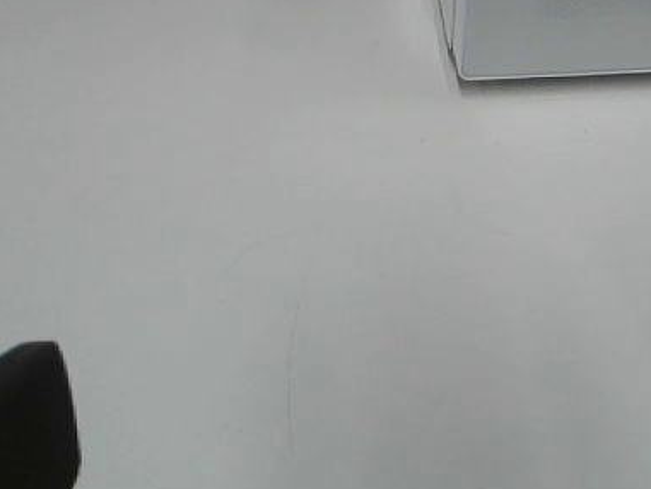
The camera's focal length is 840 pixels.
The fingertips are 10.2 in off the table.
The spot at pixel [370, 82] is 0.0 in above the table.
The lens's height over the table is 14.5 in.
